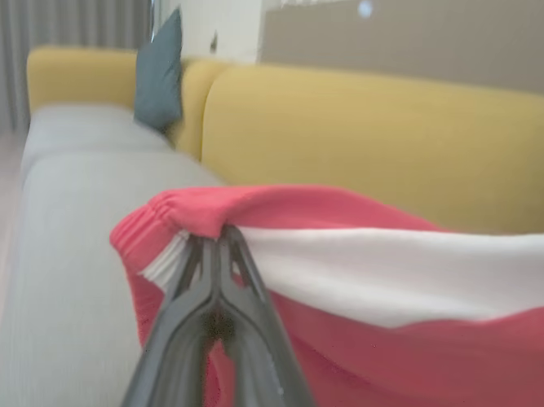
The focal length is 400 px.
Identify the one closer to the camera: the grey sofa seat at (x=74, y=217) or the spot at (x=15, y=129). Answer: the grey sofa seat at (x=74, y=217)
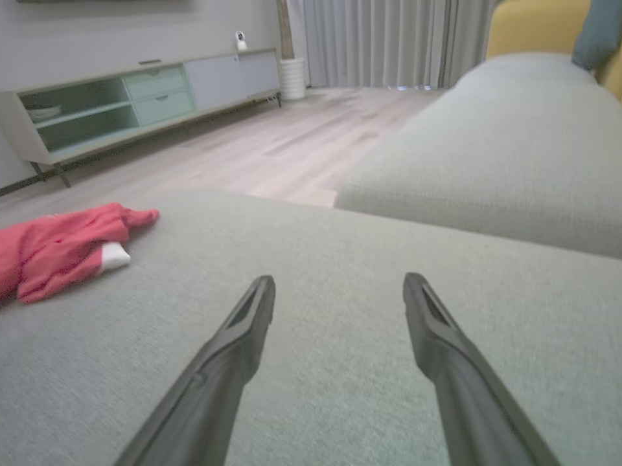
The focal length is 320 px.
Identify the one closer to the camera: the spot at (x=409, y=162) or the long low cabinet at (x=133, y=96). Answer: the spot at (x=409, y=162)
